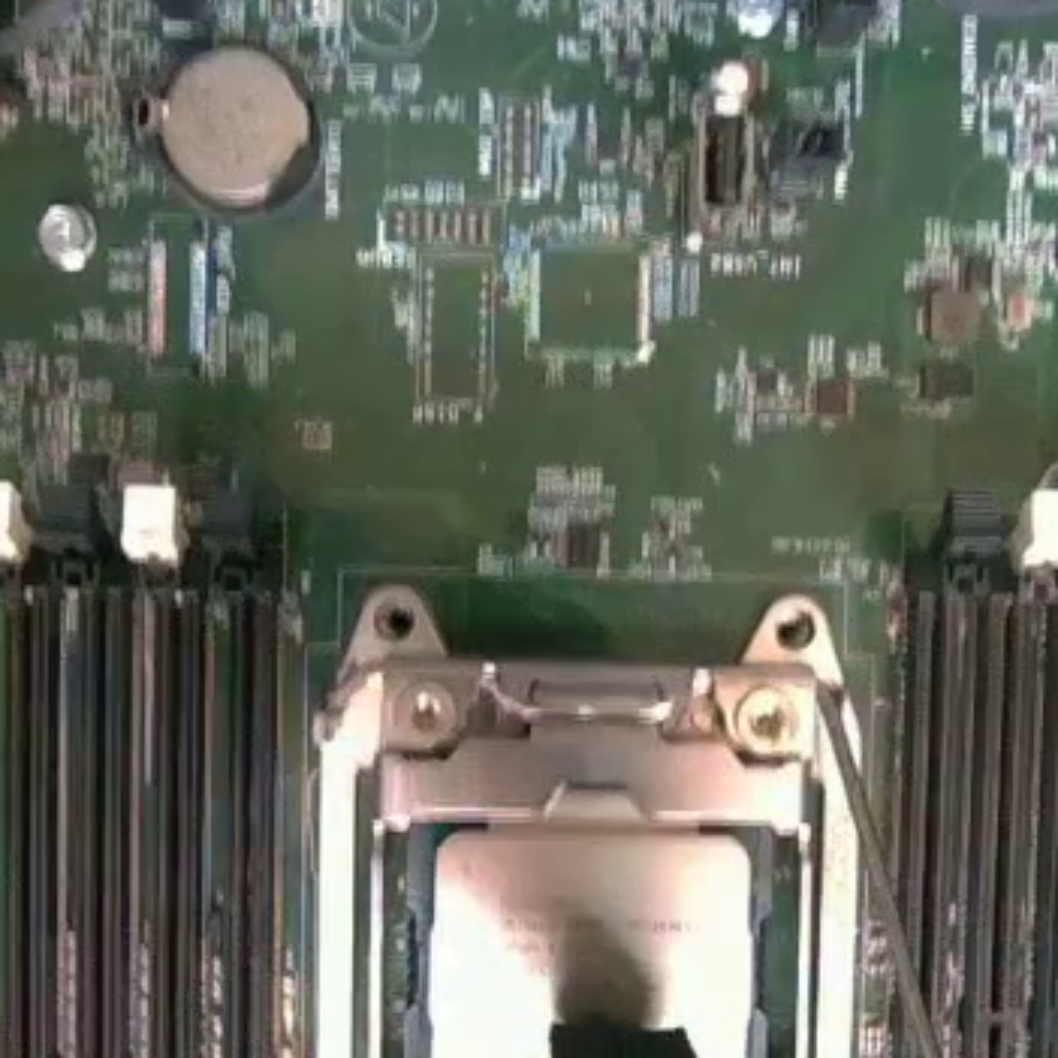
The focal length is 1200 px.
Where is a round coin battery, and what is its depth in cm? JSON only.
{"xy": [239, 122], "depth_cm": 16.2}
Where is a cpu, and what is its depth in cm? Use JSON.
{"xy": [586, 969], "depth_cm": 16.5}
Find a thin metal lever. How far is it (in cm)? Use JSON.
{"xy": [893, 929], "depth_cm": 17.2}
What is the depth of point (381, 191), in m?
0.168
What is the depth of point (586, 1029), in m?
0.154
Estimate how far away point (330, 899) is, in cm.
17.0
